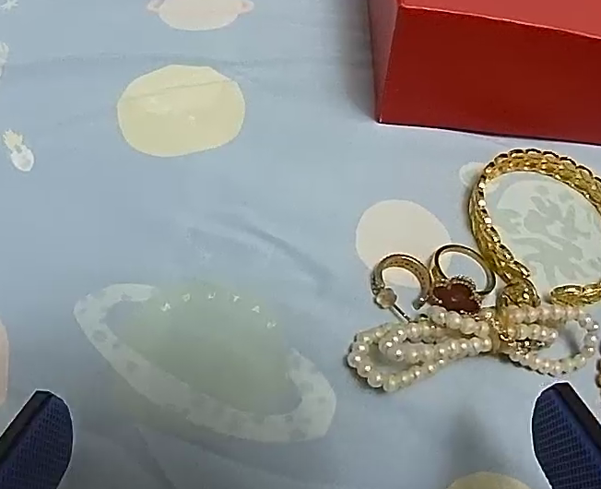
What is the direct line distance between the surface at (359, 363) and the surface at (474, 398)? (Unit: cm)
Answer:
3.3
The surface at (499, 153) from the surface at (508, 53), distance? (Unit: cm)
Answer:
3.9
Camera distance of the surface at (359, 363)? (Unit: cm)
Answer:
14.3
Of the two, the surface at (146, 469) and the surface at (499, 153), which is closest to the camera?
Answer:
surface at (146, 469)
